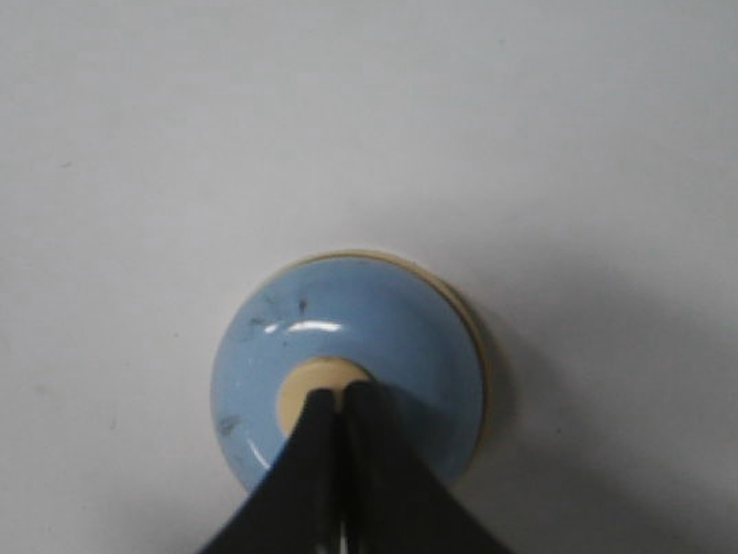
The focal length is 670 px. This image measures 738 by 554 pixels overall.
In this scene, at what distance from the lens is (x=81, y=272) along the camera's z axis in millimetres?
177

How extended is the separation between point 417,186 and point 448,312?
0.040 meters

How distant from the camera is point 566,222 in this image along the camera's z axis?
0.553 feet

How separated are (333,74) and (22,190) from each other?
3.52 inches

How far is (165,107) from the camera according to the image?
17.7 cm

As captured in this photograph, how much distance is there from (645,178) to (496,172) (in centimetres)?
3.5

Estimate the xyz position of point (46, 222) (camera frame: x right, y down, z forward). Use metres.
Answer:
(-0.087, -0.015, 0.178)

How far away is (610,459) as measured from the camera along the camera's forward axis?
0.167 m

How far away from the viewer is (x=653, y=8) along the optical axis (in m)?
0.168

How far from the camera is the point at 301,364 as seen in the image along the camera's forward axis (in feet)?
0.420

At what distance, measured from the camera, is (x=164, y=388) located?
0.175 m

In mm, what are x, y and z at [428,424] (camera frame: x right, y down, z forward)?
(12, 29, 136)

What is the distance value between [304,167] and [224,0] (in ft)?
0.162

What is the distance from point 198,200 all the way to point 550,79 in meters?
0.094

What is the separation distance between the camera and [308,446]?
0.092 metres

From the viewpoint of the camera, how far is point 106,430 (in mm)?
176

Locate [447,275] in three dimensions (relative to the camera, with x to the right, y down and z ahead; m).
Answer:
(0.020, 0.000, 0.170)
